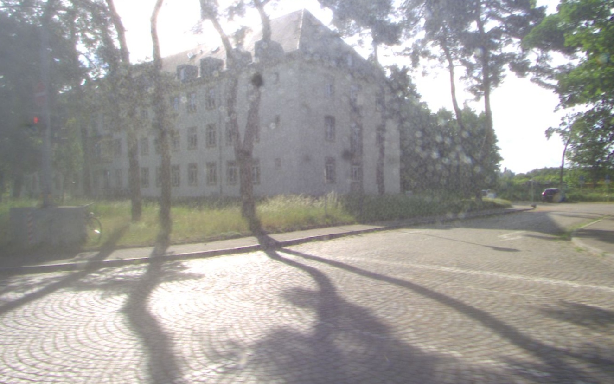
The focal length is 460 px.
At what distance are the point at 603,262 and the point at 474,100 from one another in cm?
3164

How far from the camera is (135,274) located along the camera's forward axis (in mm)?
8627

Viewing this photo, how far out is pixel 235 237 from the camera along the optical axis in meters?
14.2

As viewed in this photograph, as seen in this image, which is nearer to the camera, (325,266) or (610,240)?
(325,266)

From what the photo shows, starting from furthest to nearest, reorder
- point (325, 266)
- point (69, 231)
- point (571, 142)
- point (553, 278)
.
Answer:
1. point (571, 142)
2. point (69, 231)
3. point (325, 266)
4. point (553, 278)

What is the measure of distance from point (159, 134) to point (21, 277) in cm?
775

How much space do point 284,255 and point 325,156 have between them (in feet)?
94.6

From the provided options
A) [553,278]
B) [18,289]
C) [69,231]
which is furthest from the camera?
[69,231]

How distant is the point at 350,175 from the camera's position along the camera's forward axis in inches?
1668

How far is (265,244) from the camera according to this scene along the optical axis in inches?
508

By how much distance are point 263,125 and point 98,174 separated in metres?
30.2

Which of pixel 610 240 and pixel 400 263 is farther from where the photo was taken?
pixel 610 240

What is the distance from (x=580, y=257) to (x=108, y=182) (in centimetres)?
5699

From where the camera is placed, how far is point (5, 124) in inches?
659

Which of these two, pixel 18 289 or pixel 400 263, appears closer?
pixel 18 289

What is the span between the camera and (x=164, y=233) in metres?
13.6

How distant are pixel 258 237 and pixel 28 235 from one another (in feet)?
20.1

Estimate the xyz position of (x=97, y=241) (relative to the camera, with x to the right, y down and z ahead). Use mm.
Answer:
(-5669, 1282, 12339)

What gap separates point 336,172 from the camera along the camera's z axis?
4064cm

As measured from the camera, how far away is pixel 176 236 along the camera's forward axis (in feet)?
44.5

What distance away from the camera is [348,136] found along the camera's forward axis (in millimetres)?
42018

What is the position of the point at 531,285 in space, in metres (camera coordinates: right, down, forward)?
(3.61, 1.44, 7.28)

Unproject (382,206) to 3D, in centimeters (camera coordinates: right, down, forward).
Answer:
(378, 69, 2281)
